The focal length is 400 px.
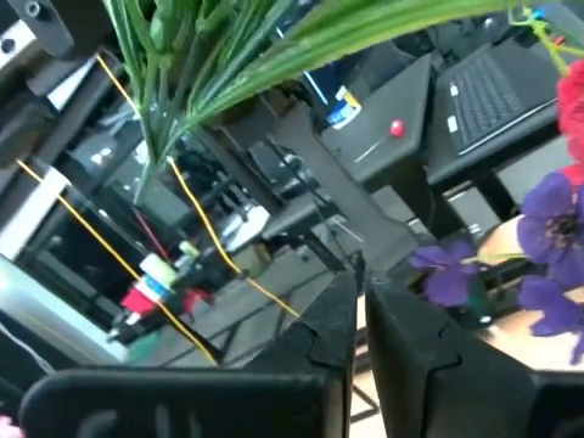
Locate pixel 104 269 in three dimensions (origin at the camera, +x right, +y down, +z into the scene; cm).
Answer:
(-192.8, 52.1, 414.8)

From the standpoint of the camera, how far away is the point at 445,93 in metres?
0.962

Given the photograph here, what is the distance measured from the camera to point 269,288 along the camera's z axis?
3445 millimetres

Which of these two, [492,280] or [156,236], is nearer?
[492,280]

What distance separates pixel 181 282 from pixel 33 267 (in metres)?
2.772

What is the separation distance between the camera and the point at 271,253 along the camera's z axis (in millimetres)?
3924

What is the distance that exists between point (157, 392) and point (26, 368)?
457.1cm

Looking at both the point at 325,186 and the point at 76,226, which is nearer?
the point at 325,186

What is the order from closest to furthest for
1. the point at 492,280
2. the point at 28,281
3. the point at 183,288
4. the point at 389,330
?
1. the point at 389,330
2. the point at 492,280
3. the point at 183,288
4. the point at 28,281

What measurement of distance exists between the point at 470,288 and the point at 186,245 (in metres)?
2.199

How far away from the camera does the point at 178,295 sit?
7.518 ft

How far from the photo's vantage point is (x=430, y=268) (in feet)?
1.515

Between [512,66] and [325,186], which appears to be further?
[512,66]

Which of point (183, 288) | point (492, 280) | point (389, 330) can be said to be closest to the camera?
point (389, 330)

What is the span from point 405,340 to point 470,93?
0.924 metres

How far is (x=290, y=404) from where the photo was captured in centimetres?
3.5

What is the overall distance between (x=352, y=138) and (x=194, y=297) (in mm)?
3583

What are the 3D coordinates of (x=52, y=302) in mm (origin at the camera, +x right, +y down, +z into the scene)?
(-2526, 885, 4283)

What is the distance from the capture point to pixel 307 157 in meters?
0.523

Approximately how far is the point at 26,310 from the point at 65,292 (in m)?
0.365

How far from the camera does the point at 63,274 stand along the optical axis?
4163mm

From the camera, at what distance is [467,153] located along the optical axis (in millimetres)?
694

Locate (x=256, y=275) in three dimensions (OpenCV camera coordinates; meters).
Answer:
(-0.337, 0.543, 3.797)
